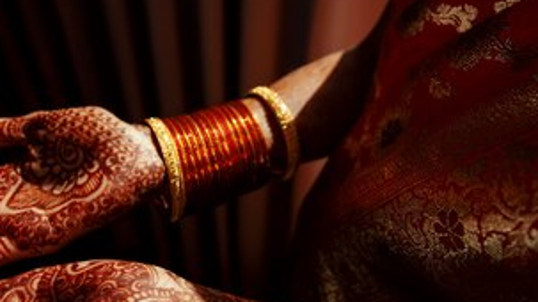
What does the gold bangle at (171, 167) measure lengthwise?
about 0.063 meters
